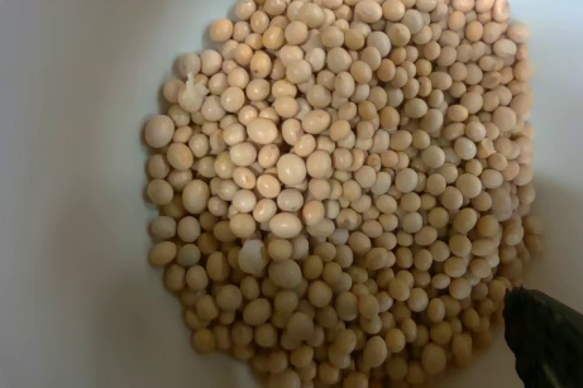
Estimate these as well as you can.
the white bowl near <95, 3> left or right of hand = left
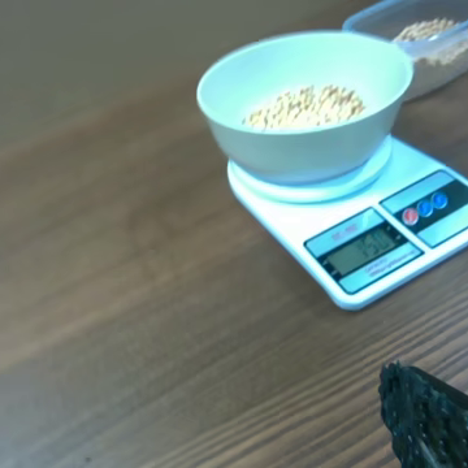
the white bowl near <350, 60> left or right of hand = right
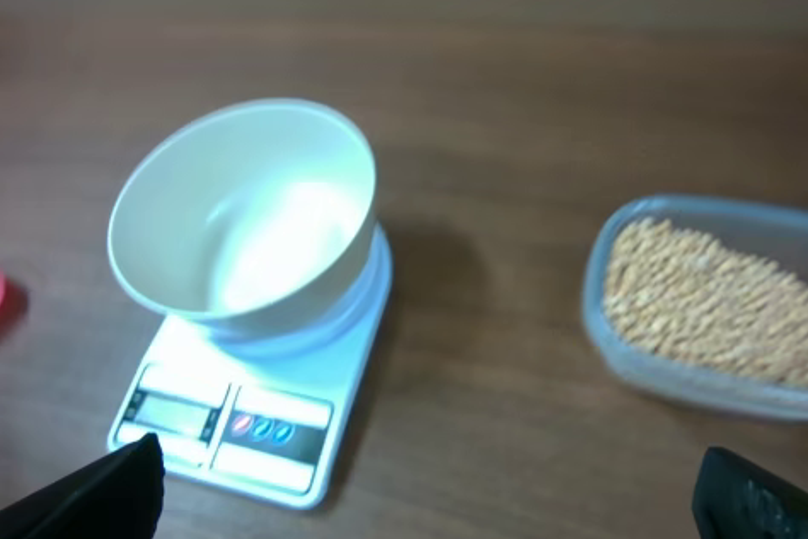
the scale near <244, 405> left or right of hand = left
